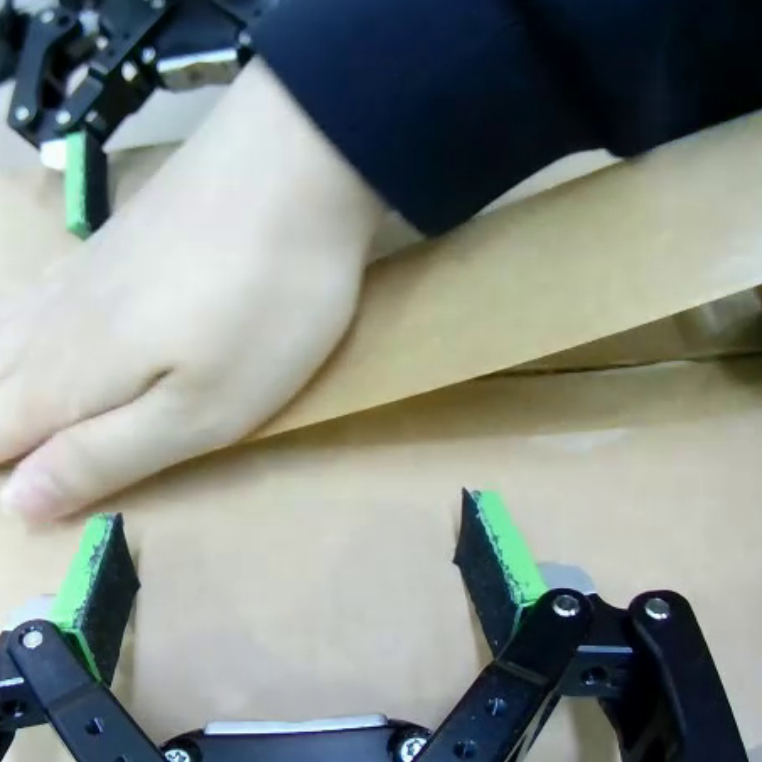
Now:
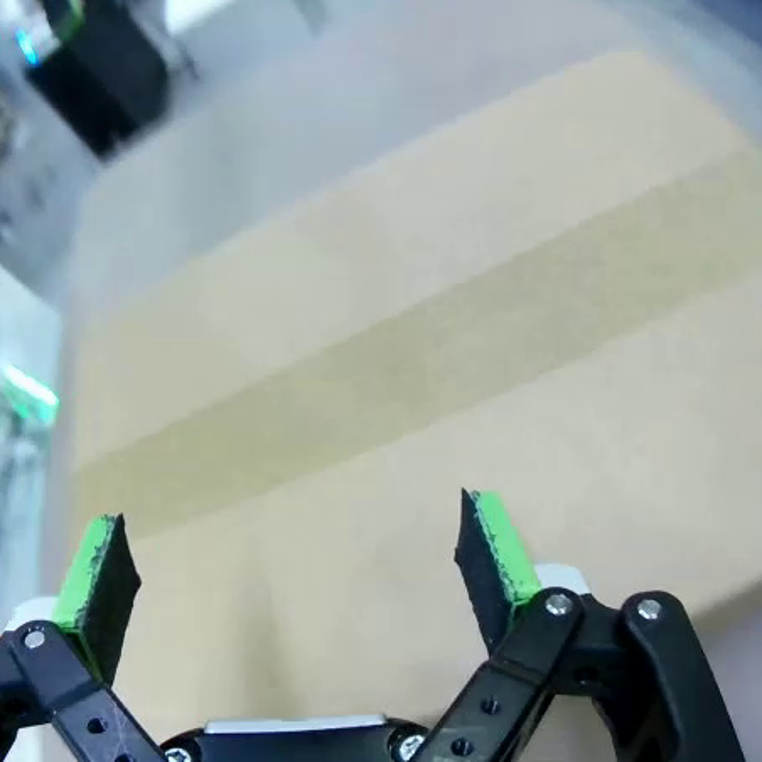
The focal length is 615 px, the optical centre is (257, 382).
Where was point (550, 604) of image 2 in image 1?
on the gripper
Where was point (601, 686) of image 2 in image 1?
on the gripper
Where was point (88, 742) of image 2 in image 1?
on the gripper
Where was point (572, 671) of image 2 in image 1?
on the gripper
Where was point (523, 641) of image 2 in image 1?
on the gripper
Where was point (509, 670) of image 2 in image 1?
on the gripper
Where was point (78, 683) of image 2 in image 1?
on the gripper
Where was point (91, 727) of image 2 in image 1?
on the gripper
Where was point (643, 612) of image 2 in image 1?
on the gripper
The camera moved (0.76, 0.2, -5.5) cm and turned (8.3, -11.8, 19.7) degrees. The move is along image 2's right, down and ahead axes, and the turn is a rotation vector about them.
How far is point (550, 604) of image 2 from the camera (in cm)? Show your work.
In image 1: it moves with the camera, so can't triangulate
Depth by eye ≈ 9.2 cm
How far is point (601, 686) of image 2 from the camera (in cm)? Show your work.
In image 1: it moves with the camera, so can't triangulate
Depth by eye ≈ 9.0 cm
